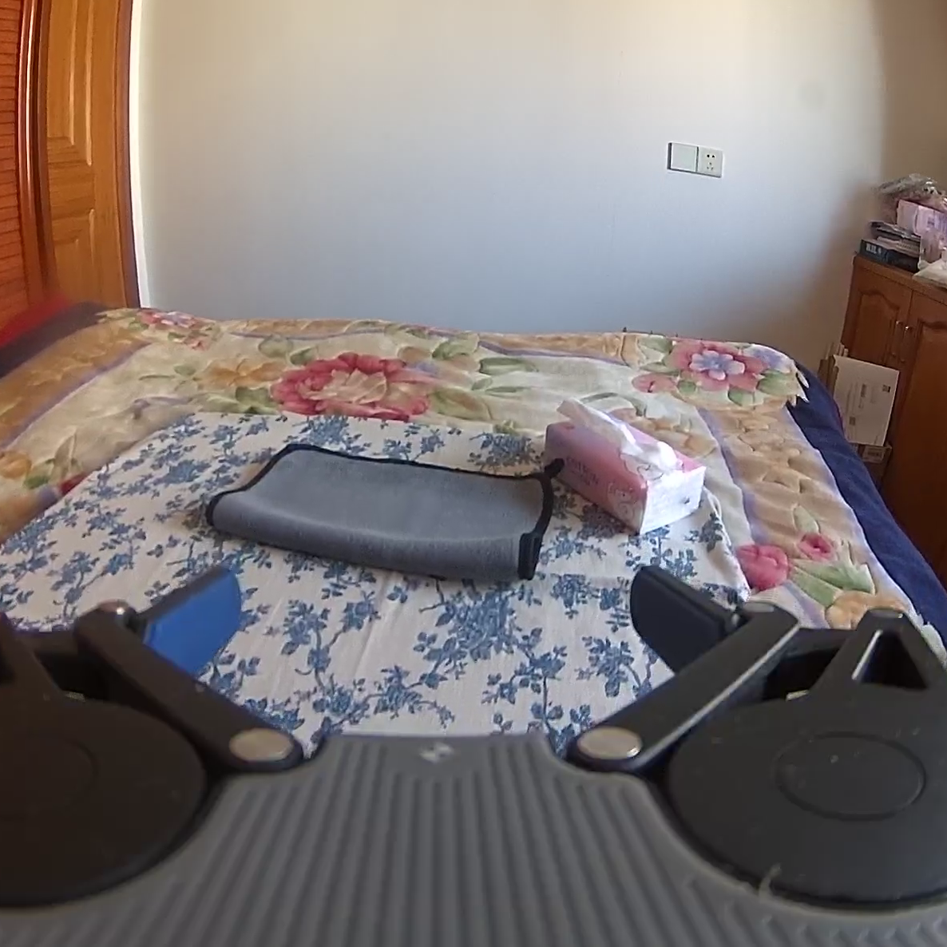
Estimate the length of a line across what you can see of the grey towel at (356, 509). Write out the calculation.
Real span ~ 28.7 cm
Opposite edges: (217, 496), (545, 527)
Span in pixels = sqrt((545 - 217)**2 + (527 - 496)**2) = 329 px
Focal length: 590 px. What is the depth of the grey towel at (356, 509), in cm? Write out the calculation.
Distance from the camera = focal length * real span / span in pixels = 590 * 28.7 / 329 = 51.5 cm
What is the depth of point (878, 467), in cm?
123.8
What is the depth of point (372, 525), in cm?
49.7
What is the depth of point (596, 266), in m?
1.643
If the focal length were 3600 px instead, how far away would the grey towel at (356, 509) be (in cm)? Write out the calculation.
Distance from the camera = focal length * real span / span in pixels = 3600 * 28.7 / 329 = 314.0 cm
